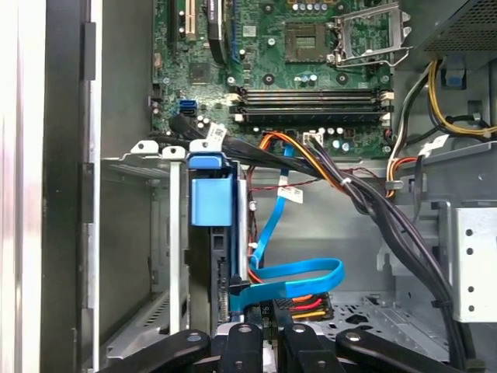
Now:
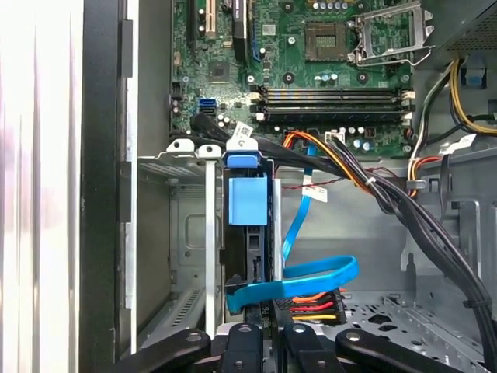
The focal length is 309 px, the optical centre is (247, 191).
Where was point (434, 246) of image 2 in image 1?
[403, 247]
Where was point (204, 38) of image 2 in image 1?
[185, 39]
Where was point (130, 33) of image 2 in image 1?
[93, 36]
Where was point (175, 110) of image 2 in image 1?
[155, 112]
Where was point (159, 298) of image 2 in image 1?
[137, 298]
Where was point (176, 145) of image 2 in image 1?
[140, 147]
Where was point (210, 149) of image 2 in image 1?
[174, 150]
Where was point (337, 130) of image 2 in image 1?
[315, 131]
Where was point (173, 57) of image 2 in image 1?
[154, 59]
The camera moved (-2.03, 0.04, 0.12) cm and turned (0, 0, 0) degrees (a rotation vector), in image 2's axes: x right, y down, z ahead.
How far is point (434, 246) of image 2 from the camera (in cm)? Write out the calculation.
Same point in image 1: (403, 247)
Lens distortion: small
Without the rotation = (403, 247) rotated by (0, 0, 0) degrees = (403, 247)
Disparity in x = 403 − 434 = -31 px
Pixels from centre = 403 − 247 = 156 px
Depth = (focal length × move right − pixels from centre × move ahead) ÷ disparity = (309 × (-2.03) − 156 × 0.12) ÷ (-31) = (-627.27 − 18.72) ÷ (-31) = -645.99 ÷ (-31) = 20.8 cm
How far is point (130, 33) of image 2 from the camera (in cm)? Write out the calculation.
Same point in image 1: (93, 36)
Lens distortion: small
Without the rotation = (93, 36) rotated by (0, 0, 0) degrees = (93, 36)
Disparity in x = 93 − 130 = -37 px
Pixels from centre = 93 − 247 = -154 px
Depth = (focal length × move right − pixels from centre × move ahead) ÷ disparity = (309 × (-2.03) − (-154) × 0.12) ÷ (-37) = (-627.27 − (-18.48)) ÷ (-37) = -608.79 ÷ (-37) = 16.5 cm
